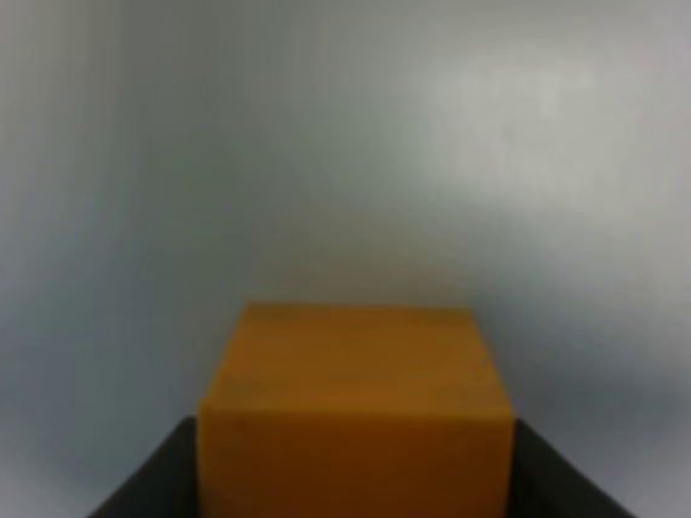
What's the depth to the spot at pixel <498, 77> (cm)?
11.6 cm.

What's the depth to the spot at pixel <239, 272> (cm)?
12.6 cm.

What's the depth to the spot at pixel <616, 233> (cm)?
12.3 cm.

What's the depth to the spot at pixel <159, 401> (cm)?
13.4 cm.

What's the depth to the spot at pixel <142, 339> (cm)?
13.1 cm.

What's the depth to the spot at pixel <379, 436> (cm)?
9.3 cm.

